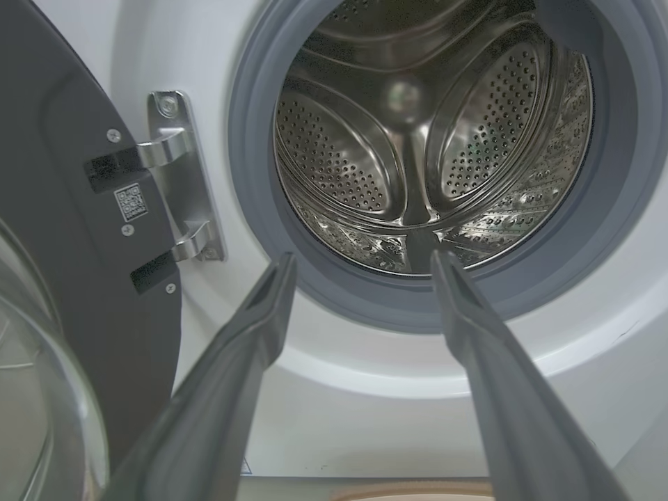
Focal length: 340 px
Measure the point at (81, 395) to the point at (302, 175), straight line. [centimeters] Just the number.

58.1

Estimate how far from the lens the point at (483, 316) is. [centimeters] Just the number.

7.6

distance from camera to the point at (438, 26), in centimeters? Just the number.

52.2

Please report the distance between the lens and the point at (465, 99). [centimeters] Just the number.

58.8

